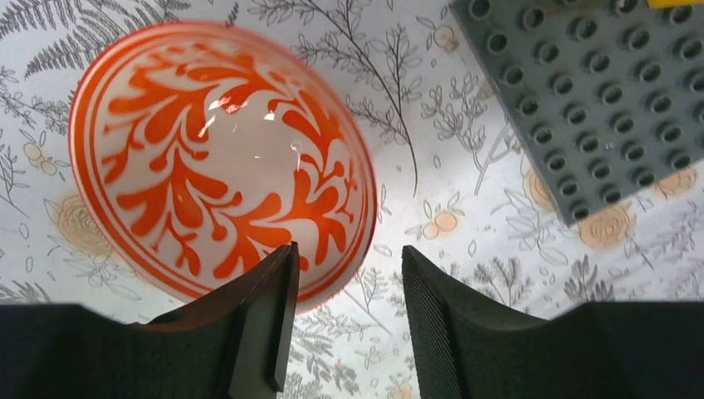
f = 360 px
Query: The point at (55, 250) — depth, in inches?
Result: About 8.5 in
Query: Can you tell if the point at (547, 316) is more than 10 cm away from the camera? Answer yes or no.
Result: Yes
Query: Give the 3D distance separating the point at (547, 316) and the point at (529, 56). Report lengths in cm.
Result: About 15.9 cm
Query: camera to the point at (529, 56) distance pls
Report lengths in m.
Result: About 0.153 m
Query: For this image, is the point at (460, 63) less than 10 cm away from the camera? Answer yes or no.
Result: No
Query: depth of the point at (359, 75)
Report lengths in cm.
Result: About 16.7 cm
